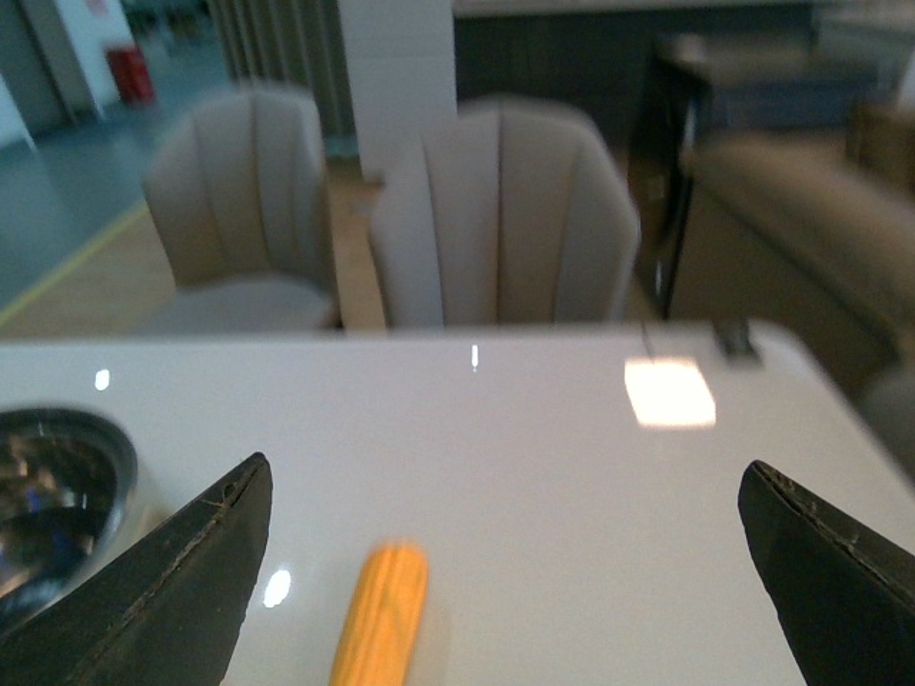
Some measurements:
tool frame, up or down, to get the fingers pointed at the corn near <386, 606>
down
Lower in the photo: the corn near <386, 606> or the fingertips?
the corn near <386, 606>
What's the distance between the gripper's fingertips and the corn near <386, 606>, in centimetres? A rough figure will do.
about 29 centimetres
